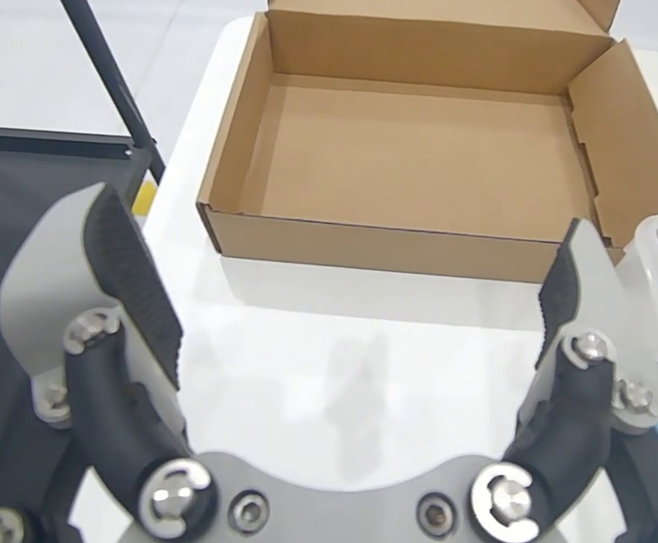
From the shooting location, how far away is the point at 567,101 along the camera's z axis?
0.410 m

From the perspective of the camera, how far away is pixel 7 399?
0.415 metres

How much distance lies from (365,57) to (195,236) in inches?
8.56

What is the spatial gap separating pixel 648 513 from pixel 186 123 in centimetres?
38.7

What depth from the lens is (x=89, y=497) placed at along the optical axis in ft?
0.853

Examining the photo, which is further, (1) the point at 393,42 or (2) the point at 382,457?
(1) the point at 393,42

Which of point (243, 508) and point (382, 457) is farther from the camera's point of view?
point (382, 457)

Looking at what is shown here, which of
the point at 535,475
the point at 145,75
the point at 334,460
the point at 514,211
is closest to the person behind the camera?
the point at 535,475

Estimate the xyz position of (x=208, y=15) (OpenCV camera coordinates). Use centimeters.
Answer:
(-37.4, -78.6, 128.4)

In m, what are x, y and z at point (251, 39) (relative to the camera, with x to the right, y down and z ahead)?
(-0.061, -0.181, 0.332)

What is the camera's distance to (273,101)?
38.9cm

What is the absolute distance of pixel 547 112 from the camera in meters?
0.402

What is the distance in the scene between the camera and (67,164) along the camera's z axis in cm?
56.9

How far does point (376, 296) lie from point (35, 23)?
1.503m

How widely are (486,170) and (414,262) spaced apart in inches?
4.87

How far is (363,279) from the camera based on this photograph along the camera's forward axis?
321mm

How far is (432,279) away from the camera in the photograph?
12.71 inches

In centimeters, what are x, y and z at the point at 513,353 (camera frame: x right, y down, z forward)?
(12.0, 5.3, 30.4)

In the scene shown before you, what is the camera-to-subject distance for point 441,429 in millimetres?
283

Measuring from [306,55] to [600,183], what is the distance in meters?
0.271

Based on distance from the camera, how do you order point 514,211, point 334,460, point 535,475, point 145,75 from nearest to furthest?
point 535,475
point 334,460
point 514,211
point 145,75

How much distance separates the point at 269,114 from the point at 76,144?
35.1 cm

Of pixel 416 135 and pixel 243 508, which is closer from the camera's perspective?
pixel 243 508
